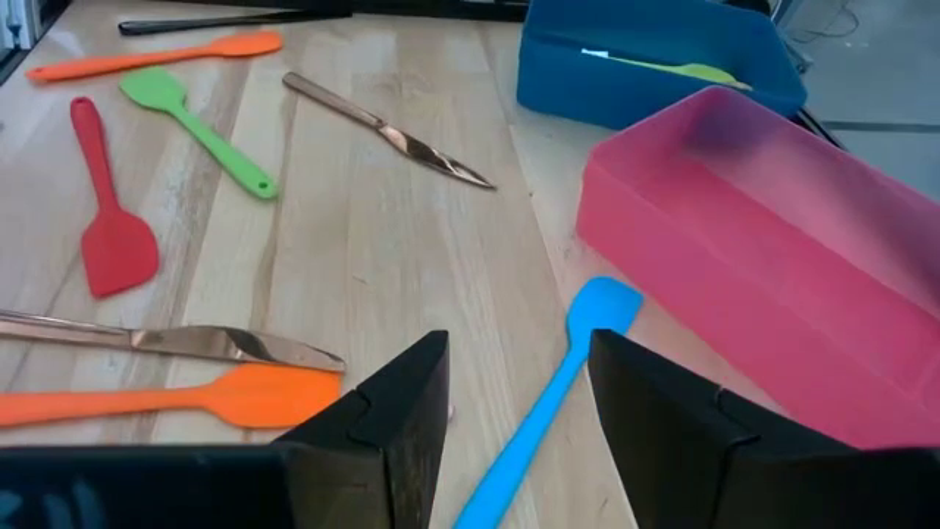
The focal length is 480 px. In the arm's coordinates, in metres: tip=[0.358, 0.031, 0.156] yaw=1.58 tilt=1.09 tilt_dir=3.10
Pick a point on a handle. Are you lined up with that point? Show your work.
Handle: at (295, 81)
Spot straight below the gripper: (466, 525)
Gap right in the image ≈ -0.163 m
Gap up in the image ≈ 0.360 m
Image right, in the arm's axes = (cos(yaw), sin(yaw)) = (cos(1.58), sin(1.58)) = (-0.009, 1.000)
Image up, in the arm's axes = (-sin(yaw), cos(yaw)) = (-1.000, -0.009)
Move = gap right × image right + gap up × image up = -0.163 × (-0.009, 1.000) + 0.360 × (-1.000, -0.009) = (-0.359, -0.166) m
Target = tip + move = (0.358, 0.031) + (-0.359, -0.166) = (-0.001, -0.135) m
Length of the move = √((-0.359)² + (-0.166)²) = 0.396 m
Lined up (within 0.02 m)? 0.396 ≥ 0.02, so no
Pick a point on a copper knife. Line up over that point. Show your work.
Copper knife: at (416, 149)
Spot straight below the gripper: (466, 525)
Gap right in the image ≈ -0.045 m
Gap up in the image ≈ 0.278 m
Image right, in the arm's axes = (cos(yaw), sin(yaw)) = (cos(1.58), sin(1.58)) = (-0.009, 1.000)
Image up, in the arm's axes = (-sin(yaw), cos(yaw)) = (-1.000, -0.009)
Move = gap right × image right + gap up × image up = -0.045 × (-0.009, 1.000) + 0.278 × (-1.000, -0.009) = (-0.278, -0.048) m
Target = tip + move = (0.358, 0.031) + (-0.278, -0.048) = (0.080, -0.017) m
Length of the move = √((-0.278)² + (-0.048)²) = 0.282 m
Lined up before the move (within 0.02 m)? 0.282 ≥ 0.02, so no
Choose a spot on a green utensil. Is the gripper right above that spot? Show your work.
Green utensil: at (154, 90)
Spot straight below the gripper: (466, 525)
Gap right in the image ≈ -0.271 m
Gap up in the image ≈ 0.321 m
Image right, in the arm's axes = (cos(yaw), sin(yaw)) = (cos(1.58), sin(1.58)) = (-0.009, 1.000)
Image up, in the arm's axes = (-sin(yaw), cos(yaw)) = (-1.000, -0.009)
Move = gap right × image right + gap up × image up = -0.271 × (-0.009, 1.000) + 0.321 × (-1.000, -0.009) = (-0.319, -0.274) m
Target = tip + move = (0.358, 0.031) + (-0.319, -0.274) = (0.039, -0.243) m
Length of the move = √((-0.319)² + (-0.274)²) = 0.421 m
Lined up (within 0.02 m)? 0.421 ≥ 0.02, so no
